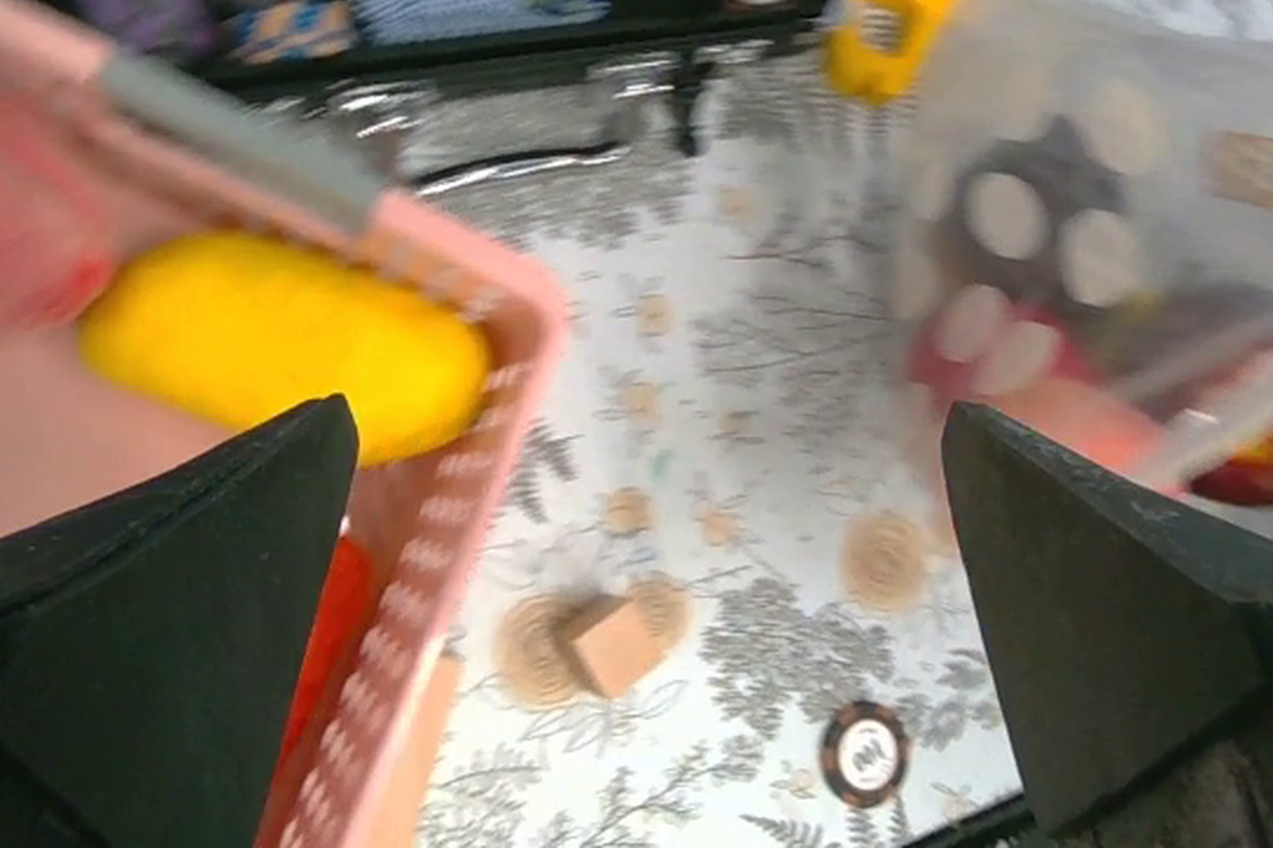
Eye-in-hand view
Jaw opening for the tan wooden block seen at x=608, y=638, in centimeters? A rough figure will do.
3 cm
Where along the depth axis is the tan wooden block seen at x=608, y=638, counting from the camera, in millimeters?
344 mm
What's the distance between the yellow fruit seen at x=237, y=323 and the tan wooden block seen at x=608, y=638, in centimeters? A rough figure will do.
16 cm
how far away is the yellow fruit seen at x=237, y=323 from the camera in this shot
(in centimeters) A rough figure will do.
29 cm
